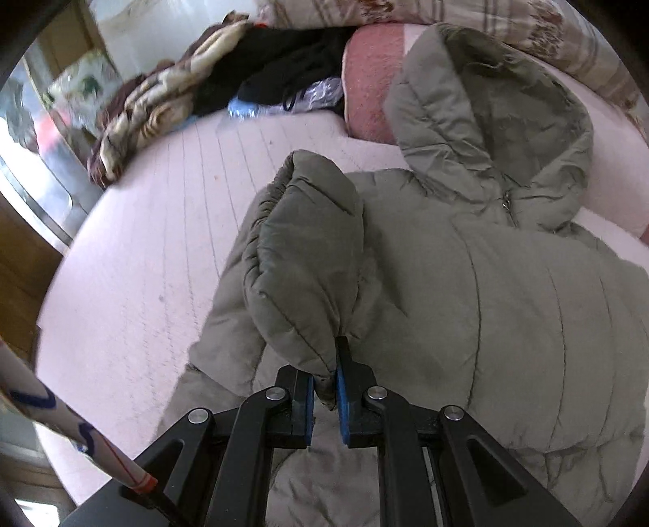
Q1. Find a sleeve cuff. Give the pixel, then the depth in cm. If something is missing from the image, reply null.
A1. column 300, row 264, 10.4cm

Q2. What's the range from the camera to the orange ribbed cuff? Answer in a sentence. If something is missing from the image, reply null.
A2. null

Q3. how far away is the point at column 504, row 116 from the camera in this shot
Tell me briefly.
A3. Somewhere near 20.8cm.

